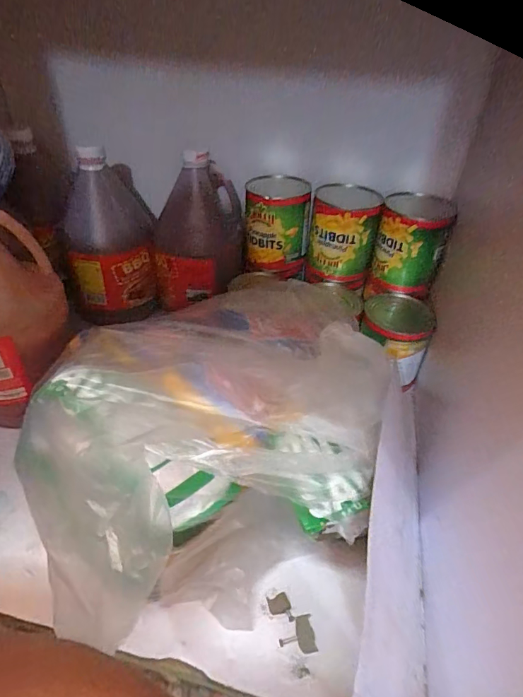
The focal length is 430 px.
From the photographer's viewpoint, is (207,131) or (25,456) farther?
(207,131)

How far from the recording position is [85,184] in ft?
2.103

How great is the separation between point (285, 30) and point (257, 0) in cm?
9.9

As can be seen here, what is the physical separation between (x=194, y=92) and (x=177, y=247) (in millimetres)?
219

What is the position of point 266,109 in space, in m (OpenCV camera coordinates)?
(0.007, -0.334, 0.599)

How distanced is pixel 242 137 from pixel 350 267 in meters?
0.264

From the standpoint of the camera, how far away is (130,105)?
0.618m

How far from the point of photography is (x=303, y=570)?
445 millimetres

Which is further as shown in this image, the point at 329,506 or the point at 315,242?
the point at 315,242

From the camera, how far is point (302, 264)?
66.2 cm

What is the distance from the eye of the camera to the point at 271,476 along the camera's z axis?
1.057 feet

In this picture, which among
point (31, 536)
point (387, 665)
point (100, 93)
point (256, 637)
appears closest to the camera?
point (387, 665)

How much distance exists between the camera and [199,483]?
352mm

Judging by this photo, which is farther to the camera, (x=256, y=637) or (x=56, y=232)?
(x=56, y=232)

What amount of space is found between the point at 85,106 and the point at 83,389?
56.7 cm

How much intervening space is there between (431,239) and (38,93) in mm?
643

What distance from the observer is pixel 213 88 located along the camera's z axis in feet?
1.704

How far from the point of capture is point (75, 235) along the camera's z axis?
69.5 cm

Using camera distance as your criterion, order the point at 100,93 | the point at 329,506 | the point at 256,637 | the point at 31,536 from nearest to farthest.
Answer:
the point at 329,506
the point at 256,637
the point at 31,536
the point at 100,93

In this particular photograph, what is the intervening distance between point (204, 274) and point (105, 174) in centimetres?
19.9

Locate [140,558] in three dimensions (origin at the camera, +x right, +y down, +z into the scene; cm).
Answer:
(-7.8, 13.5, 27.5)

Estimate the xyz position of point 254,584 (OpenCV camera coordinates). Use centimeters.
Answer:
(-0.7, 23.0, 41.8)

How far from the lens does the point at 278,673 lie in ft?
1.229
